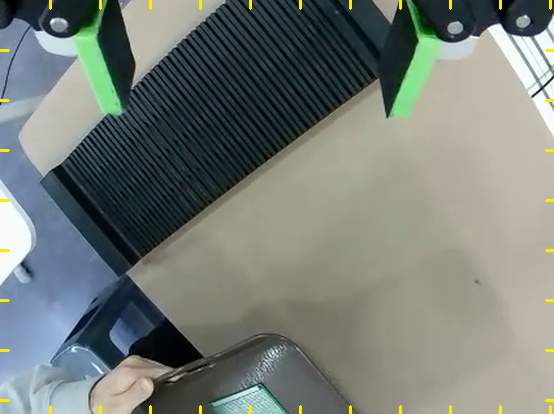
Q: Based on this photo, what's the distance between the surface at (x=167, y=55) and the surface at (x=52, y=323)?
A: 174.7 cm
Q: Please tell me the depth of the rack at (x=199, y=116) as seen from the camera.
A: 55.8 cm
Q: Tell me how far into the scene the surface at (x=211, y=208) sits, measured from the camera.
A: 61.8 cm
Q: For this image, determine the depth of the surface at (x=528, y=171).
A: 52.4 cm
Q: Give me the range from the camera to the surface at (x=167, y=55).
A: 54.0 cm
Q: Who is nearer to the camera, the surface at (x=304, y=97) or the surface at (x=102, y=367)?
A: The surface at (x=304, y=97)
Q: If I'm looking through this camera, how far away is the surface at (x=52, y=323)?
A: 187.8 cm
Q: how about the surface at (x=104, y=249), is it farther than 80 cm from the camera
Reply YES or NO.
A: NO
